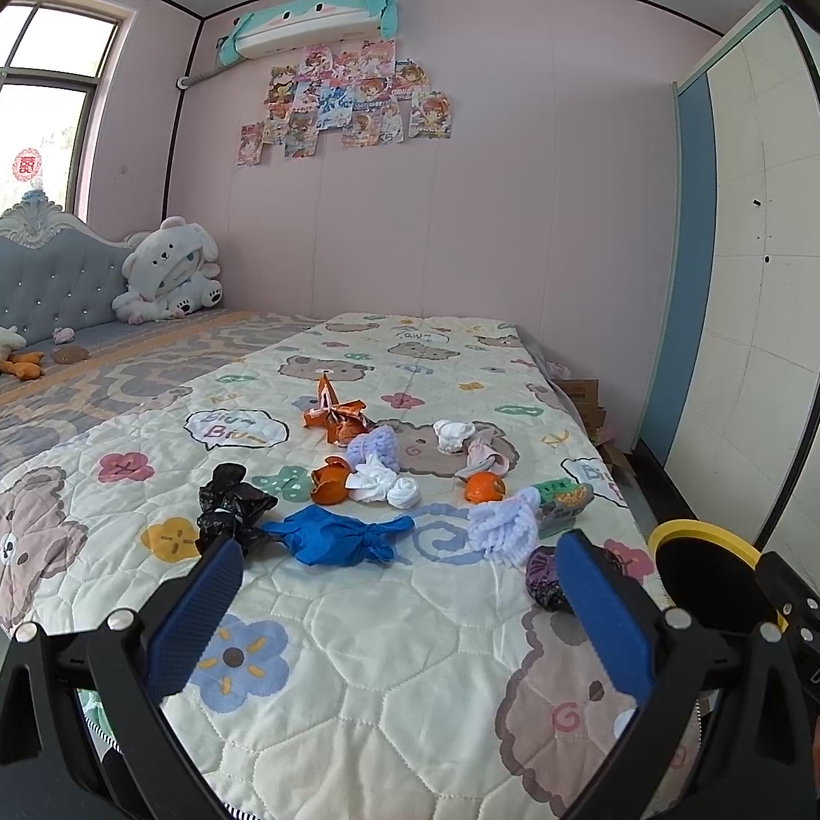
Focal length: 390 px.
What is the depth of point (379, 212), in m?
1.706
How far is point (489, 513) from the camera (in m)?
0.346
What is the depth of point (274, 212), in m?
1.819
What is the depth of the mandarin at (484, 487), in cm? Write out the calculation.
True size: about 5.0 cm
Edges: (464, 490), (505, 484)
Size in pixels = sqrt((505 - 464)^2 + (490 - 484)^2) = 41 px
Depth = focal length * true size / size in pixels = 390 * 5.0 / 41 = 47.6 cm
